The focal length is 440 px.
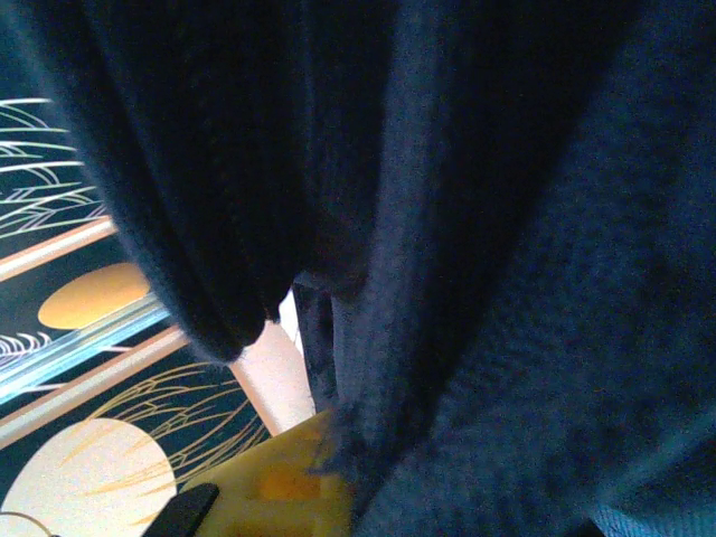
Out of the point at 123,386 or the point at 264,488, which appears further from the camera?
the point at 123,386

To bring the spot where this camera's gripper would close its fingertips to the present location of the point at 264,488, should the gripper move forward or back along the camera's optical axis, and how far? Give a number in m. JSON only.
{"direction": "back", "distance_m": 0.022}

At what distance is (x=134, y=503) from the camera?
0.703 meters

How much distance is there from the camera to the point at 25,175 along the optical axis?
46.7 centimetres

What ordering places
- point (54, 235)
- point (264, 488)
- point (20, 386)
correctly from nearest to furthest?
point (264, 488) < point (54, 235) < point (20, 386)

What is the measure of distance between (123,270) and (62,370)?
0.229 meters

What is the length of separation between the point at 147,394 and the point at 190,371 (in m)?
0.080

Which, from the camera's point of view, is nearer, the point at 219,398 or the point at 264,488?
the point at 264,488

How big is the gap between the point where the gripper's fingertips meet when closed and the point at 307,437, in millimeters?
20

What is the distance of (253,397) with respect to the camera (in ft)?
2.624

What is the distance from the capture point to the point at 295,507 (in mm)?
58

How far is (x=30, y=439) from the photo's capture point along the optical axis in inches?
28.24

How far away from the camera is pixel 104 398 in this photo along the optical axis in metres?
0.760

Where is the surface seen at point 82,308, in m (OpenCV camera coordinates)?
(-0.454, 0.058, 0.722)

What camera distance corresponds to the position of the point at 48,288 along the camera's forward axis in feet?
2.079

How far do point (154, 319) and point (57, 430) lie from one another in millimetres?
233

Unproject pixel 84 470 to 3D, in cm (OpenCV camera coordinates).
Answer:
(-44.4, 32.1, 71.1)

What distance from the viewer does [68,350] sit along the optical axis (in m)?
0.762

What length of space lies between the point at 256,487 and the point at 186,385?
2.613 feet

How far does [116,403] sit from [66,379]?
98 millimetres

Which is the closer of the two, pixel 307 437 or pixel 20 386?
pixel 307 437

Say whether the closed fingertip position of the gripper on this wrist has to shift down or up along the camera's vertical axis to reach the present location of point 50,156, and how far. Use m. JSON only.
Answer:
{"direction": "up", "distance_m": 0.160}

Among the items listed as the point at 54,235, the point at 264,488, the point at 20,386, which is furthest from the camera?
the point at 20,386

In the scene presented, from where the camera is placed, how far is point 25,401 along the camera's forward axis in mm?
738

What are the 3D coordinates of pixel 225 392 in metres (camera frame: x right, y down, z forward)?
(-0.239, 0.215, 0.798)

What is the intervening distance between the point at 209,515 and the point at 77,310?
79.9cm

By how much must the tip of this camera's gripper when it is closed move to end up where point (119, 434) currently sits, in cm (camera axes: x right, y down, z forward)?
(-40.5, 23.8, 64.7)
